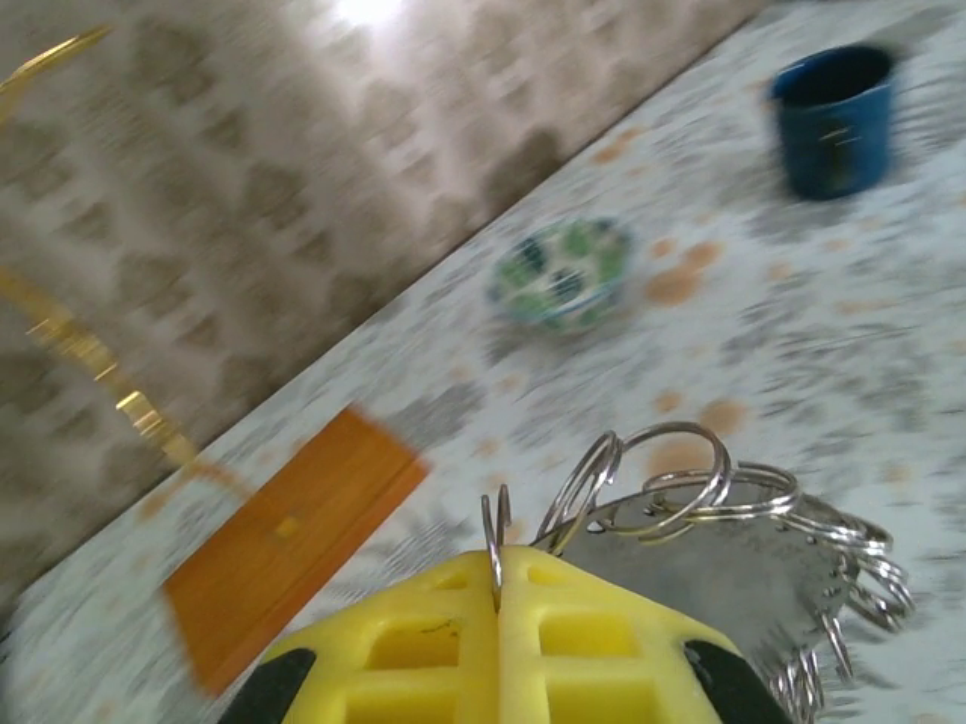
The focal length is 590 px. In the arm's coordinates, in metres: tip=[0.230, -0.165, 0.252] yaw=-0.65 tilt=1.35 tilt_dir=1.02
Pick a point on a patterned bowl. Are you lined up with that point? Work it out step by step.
Patterned bowl: at (559, 282)
Spot straight below the gripper: below the image
Gap right in the image ≈ -0.025 m
Gap up in the image ≈ 0.397 m
Image right, in the arm's axes = (cos(yaw), sin(yaw)) = (cos(-0.65), sin(-0.65)) = (0.796, -0.605)
Image up, in the arm's axes = (-sin(yaw), cos(yaw)) = (0.605, 0.796)
Move = gap right × image right + gap up × image up = -0.025 × (0.796, -0.605) + 0.397 × (0.605, 0.796) = (0.220, 0.331) m
Goal = tip + move = (0.230, -0.165) + (0.220, 0.331) = (0.450, 0.166) m
Distance to move = √(0.220² + 0.331²) = 0.397 m
Lined up (within 0.02 m)? 0.397 ≥ 0.02, so no
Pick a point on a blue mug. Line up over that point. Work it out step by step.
Blue mug: at (833, 113)
Spot straight below the gripper: below the image
Gap right in the image ≈ 0.202 m
Gap up in the image ≈ 0.374 m
Image right, in the arm's axes = (cos(yaw), sin(yaw)) = (cos(-0.65), sin(-0.65)) = (0.796, -0.605)
Image up, in the arm's axes = (-sin(yaw), cos(yaw)) = (0.605, 0.796)
Move = gap right × image right + gap up × image up = 0.202 × (0.796, -0.605) + 0.374 × (0.605, 0.796) = (0.387, 0.175) m
Goal = tip + move = (0.230, -0.165) + (0.387, 0.175) = (0.617, 0.010) m
Distance to move = √(0.387² + 0.175²) = 0.425 m
Lined up before moving (within 0.02 m)? 0.425 ≥ 0.02, so no
